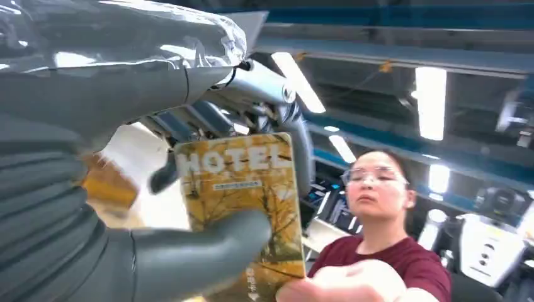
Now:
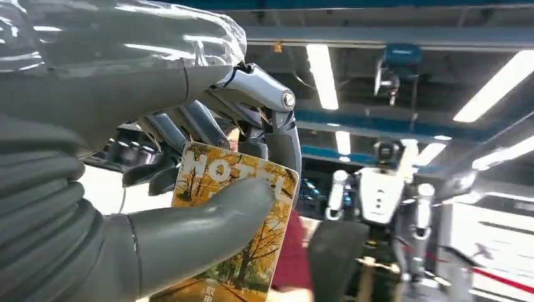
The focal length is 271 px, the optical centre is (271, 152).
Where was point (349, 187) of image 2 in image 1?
[445, 231]
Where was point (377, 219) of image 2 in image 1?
[479, 278]
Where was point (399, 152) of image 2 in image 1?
[524, 205]
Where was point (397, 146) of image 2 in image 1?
[520, 198]
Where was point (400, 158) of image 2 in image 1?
[523, 213]
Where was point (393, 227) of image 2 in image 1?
[500, 294]
